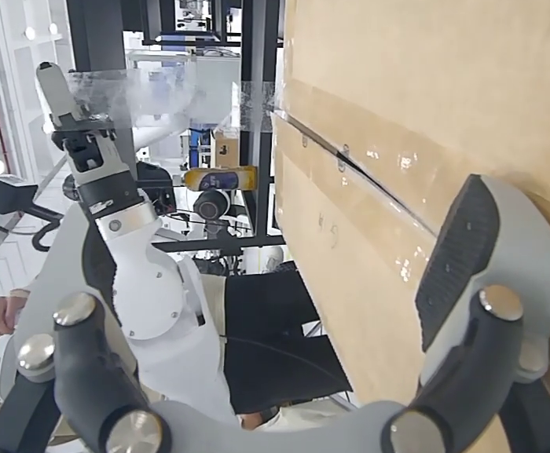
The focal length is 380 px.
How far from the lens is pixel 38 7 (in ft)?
15.121

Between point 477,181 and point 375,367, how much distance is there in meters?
0.139

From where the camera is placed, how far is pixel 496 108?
10.2cm

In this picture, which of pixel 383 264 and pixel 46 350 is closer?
pixel 46 350

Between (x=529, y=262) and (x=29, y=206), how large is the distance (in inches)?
17.38

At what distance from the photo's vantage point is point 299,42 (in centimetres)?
26.9

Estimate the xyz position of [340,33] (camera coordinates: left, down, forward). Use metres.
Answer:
(-0.036, -0.106, 0.198)

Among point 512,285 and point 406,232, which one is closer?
point 512,285

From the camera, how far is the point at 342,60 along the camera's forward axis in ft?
0.664

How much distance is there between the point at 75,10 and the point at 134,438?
0.742 m

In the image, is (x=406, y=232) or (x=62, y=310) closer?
(x=62, y=310)

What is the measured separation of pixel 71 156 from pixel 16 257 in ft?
17.150

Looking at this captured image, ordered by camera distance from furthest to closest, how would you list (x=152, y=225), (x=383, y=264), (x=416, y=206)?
(x=152, y=225) → (x=383, y=264) → (x=416, y=206)

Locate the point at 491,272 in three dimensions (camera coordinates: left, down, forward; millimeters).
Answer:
(-45, 10, 79)

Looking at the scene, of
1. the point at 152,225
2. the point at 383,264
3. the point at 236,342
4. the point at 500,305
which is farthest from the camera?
the point at 236,342

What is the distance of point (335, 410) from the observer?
1500 mm

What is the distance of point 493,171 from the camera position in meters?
0.107

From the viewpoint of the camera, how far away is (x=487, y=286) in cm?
7.7

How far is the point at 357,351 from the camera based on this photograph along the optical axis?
0.225 meters

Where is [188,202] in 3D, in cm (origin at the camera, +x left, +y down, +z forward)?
(35.7, -8.4, 160.1)

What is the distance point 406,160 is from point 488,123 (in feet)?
0.158

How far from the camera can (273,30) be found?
2.180 ft

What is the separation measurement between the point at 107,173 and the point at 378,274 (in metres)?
0.296
